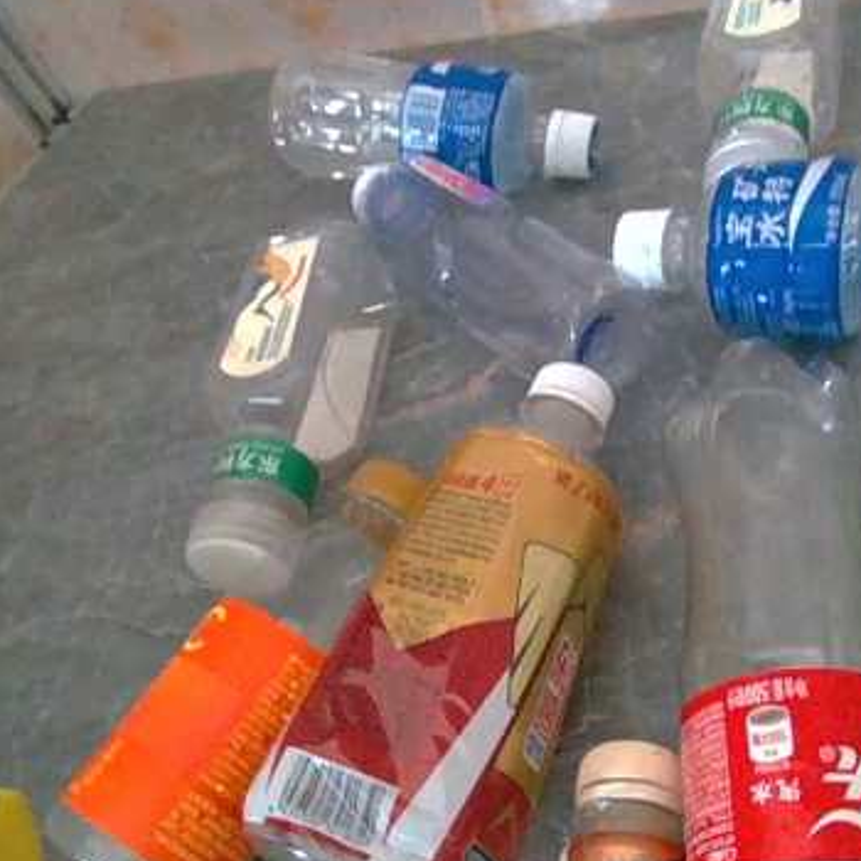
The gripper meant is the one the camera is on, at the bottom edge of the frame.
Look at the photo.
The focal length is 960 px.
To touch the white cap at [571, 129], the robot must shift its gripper 2.7 centimetres to the right, 2.0 centimetres up and 41.0 centimetres forward.
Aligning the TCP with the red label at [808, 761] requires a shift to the right.
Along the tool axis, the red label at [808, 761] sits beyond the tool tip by 9.8 centimetres.
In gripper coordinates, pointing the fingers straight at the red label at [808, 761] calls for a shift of 6.6 centimetres to the right and 8.1 centimetres down.
